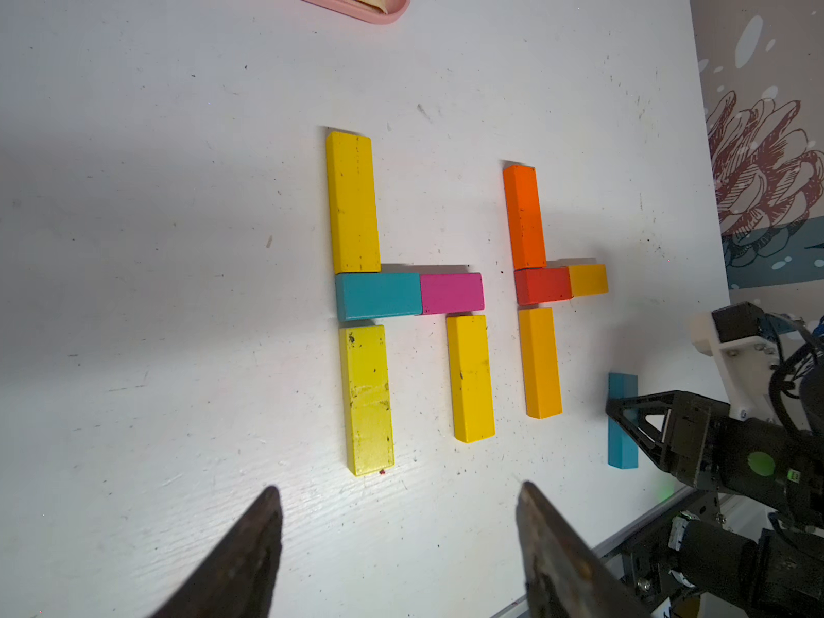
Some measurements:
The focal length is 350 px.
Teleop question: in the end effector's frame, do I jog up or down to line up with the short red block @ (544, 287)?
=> down
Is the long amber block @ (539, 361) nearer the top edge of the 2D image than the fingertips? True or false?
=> true
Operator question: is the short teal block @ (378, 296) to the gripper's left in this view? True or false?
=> true
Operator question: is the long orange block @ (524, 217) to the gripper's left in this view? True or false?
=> false
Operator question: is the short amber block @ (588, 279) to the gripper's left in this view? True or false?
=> false
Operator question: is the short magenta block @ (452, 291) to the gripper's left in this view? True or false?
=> false
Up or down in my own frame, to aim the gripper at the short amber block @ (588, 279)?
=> down
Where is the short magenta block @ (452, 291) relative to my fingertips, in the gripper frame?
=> right: 43 mm; down: 23 mm; forward: 177 mm
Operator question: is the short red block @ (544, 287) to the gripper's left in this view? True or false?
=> false
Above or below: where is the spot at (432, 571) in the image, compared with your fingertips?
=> below
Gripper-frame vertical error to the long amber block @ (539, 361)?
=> down: 92 mm
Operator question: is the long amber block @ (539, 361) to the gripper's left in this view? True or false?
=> false
